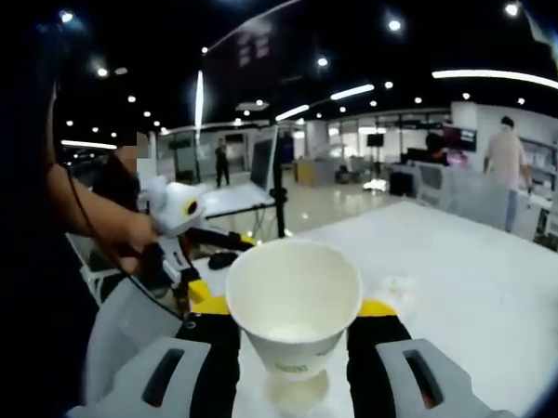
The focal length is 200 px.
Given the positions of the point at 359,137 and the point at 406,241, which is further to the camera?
the point at 359,137

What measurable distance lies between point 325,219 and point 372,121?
3.972 meters

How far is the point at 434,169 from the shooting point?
144.6 cm

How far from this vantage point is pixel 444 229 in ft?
2.017

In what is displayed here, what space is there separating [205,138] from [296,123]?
9.806ft

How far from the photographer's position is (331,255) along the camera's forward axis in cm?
10.7

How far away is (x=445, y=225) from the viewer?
0.653 meters

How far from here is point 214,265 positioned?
0.536m

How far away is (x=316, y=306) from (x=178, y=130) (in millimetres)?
7105

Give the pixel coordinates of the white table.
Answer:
(468,282)

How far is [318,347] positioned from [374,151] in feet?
20.173

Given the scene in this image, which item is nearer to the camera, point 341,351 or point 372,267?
point 341,351

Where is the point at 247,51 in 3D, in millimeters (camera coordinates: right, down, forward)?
(-123, -567, 534)

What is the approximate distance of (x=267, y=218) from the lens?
11.459 ft

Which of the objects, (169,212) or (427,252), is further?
(427,252)

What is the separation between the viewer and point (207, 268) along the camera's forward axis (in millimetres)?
541

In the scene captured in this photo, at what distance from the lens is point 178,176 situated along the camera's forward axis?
6.118 m

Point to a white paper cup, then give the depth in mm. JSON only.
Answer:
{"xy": [294, 306], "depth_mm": 125}

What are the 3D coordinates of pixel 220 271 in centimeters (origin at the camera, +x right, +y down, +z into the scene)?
(-16.8, 17.9, 52.7)
